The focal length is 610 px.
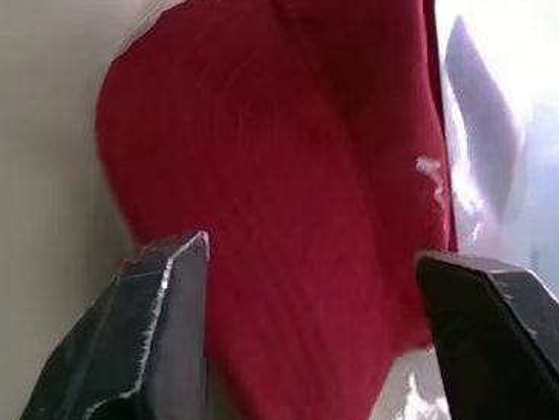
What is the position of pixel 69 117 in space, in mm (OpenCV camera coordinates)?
(-53, -23, 152)

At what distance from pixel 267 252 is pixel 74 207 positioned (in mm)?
47

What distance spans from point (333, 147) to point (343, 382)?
0.066 metres

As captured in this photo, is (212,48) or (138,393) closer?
(138,393)

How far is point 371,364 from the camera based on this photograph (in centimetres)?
16.3

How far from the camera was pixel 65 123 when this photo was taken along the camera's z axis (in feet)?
0.491

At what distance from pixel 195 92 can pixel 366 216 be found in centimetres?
6.0

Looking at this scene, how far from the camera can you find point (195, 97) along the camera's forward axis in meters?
0.158

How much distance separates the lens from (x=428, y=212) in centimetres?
17.4

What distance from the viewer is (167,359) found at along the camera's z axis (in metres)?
0.068

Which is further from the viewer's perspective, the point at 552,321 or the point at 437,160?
the point at 437,160

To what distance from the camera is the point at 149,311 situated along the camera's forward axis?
7.2cm

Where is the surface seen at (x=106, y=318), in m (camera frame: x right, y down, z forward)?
(-0.021, 0.013, 0.073)

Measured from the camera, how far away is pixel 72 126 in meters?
0.151

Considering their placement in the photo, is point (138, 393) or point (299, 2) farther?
point (299, 2)

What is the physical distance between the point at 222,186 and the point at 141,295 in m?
0.076

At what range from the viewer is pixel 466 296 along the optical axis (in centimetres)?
8.6

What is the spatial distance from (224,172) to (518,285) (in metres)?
0.088

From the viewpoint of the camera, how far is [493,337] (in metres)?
0.076

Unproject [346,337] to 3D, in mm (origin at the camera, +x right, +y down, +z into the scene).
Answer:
(17, 33, 156)
